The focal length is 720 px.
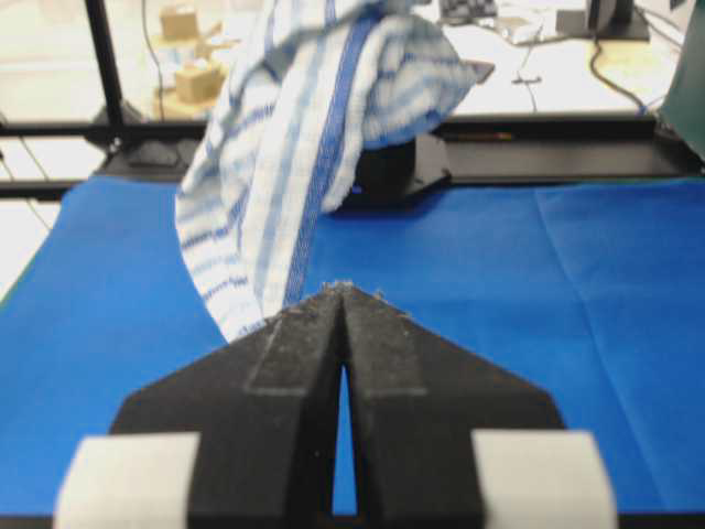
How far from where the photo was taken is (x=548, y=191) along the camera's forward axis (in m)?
0.803

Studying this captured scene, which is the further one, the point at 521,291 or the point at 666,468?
the point at 521,291

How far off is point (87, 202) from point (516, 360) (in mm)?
508

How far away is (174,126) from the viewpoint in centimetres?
95.2

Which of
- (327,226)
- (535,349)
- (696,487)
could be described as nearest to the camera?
(696,487)

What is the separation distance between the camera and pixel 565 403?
0.527 metres

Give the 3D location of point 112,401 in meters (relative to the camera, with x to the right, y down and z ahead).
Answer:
(-0.177, 0.094, 0.539)

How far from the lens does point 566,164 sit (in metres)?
0.872

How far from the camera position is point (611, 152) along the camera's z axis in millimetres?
900

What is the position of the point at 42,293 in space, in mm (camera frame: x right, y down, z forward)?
(-281, 16, 658)

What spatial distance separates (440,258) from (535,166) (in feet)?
0.821

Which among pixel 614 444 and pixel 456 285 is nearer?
pixel 614 444

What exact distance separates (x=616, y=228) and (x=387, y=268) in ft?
0.811

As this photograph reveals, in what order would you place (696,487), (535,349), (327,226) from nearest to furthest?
(696,487) → (535,349) → (327,226)

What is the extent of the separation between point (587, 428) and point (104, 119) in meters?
0.759

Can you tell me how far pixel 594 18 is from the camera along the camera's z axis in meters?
1.699

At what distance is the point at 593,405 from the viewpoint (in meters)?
0.527

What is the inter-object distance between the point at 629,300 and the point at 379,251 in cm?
23.4

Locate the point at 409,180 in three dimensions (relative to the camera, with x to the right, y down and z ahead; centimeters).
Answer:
(6.9, -10.8, 80.7)

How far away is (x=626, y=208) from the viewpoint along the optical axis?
0.768 metres

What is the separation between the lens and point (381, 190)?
0.790 meters
